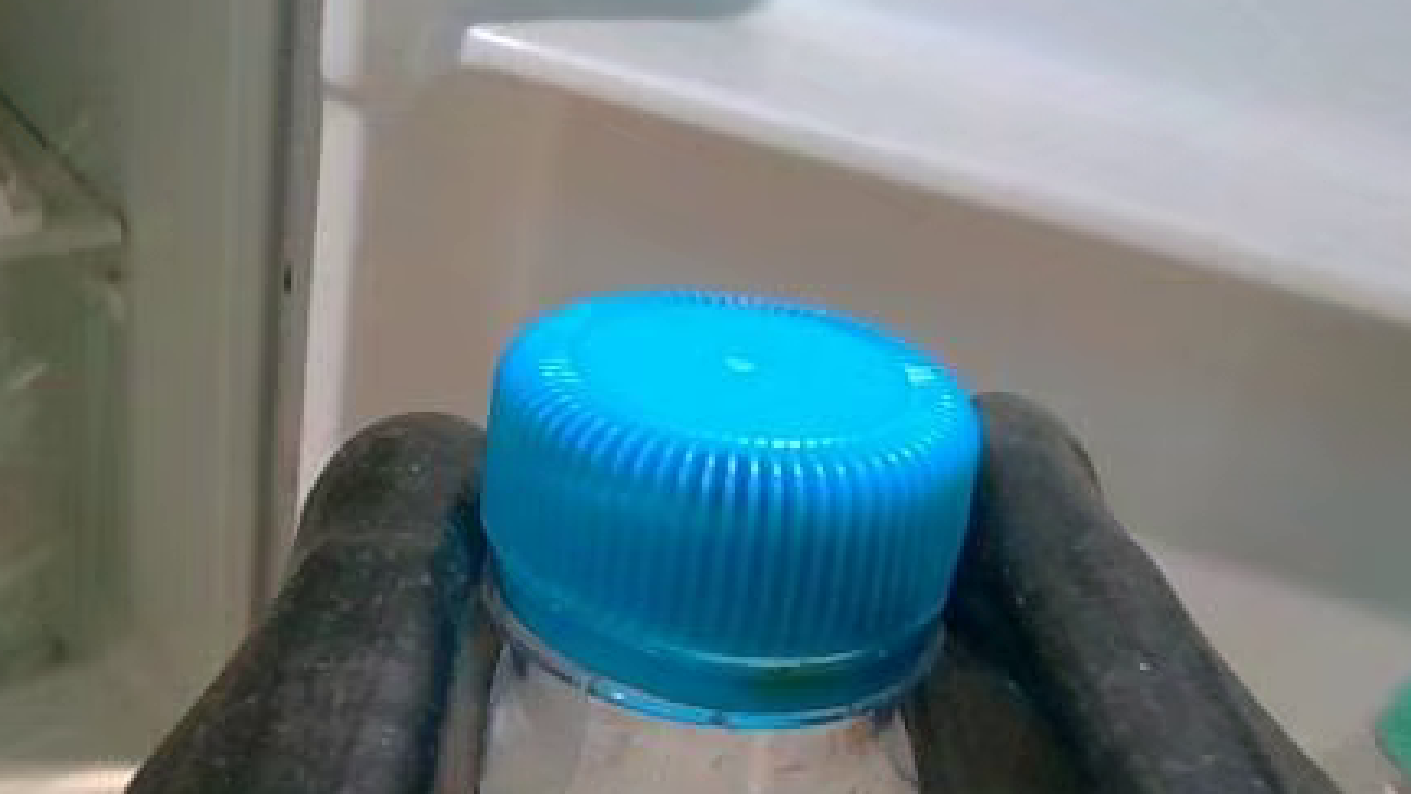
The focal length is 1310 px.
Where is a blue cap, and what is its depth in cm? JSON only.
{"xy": [726, 481], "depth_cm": 6.8}
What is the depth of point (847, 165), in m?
0.29
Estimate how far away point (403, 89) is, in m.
0.31
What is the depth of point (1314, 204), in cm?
29.1
